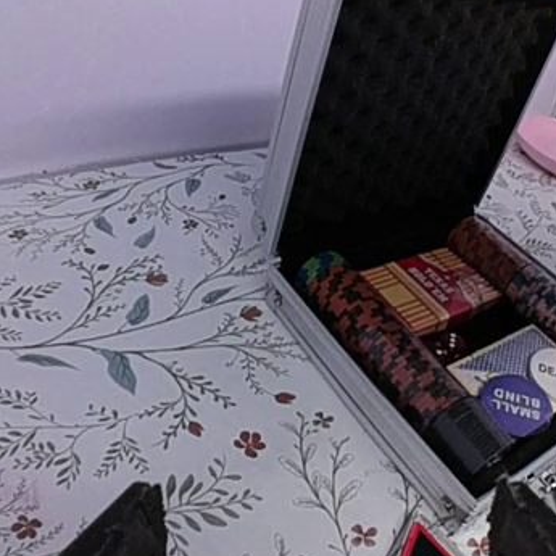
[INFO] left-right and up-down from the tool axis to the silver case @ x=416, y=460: 0.045 m right and 0.132 m down
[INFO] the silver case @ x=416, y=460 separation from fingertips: 0.189 m
